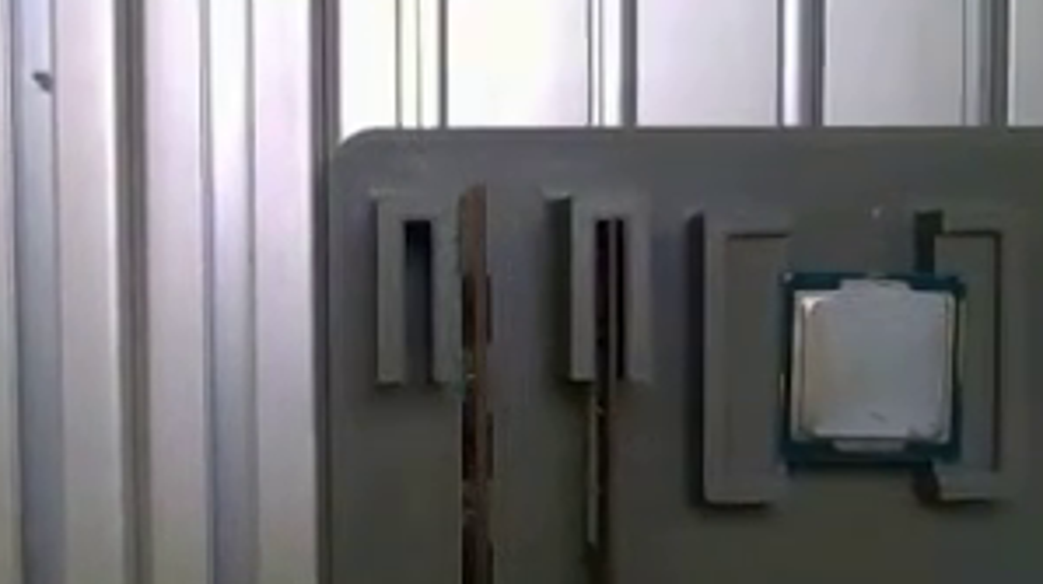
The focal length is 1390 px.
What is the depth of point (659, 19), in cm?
28.2
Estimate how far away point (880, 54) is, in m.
0.28
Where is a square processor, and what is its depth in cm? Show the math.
Pixel: (869, 361)
Edge pixels: (873, 278), (873, 459)
Apparent size = 459 − 278 = 181 px
Physical size ≈ 3.6 cm
Distance = focal length × physical size ÷ apparent size = 1390 × 3.6 ÷ 181 = 27.6 cm
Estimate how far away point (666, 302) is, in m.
0.27
